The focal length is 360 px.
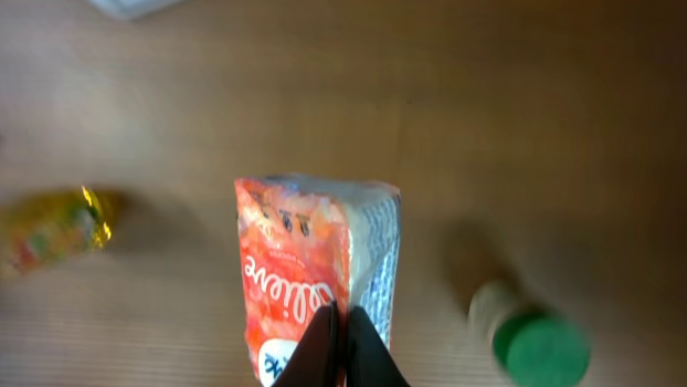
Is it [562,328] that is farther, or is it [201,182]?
[201,182]

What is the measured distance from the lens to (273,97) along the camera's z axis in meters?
0.327

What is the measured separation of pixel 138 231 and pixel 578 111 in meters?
0.433

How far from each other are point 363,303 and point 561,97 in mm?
331

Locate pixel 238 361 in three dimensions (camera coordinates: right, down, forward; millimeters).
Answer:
(-106, 168, 358)

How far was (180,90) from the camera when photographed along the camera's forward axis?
0.325 m

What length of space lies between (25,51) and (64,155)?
0.097 meters

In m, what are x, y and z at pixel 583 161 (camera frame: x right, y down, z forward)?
(0.230, -0.030, 0.341)

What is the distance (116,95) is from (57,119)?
6.0 centimetres

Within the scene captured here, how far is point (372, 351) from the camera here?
0.223 ft

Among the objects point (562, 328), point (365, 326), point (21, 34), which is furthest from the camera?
point (21, 34)

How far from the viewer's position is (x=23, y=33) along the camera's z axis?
316 mm

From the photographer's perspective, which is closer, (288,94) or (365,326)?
(365,326)

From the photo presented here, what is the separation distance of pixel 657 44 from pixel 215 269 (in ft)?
1.528

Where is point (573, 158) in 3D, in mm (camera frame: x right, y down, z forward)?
(220, -33, 341)

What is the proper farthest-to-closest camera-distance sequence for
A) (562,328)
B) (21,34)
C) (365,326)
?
(21,34), (562,328), (365,326)

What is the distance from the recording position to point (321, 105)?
329 mm

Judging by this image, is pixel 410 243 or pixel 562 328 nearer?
pixel 562 328

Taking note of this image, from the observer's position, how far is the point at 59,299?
1.137 feet

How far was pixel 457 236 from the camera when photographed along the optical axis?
34.7 centimetres

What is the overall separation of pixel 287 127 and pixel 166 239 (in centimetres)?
15.8

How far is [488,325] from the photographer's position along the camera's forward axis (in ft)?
1.007

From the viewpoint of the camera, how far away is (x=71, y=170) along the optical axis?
0.331 metres
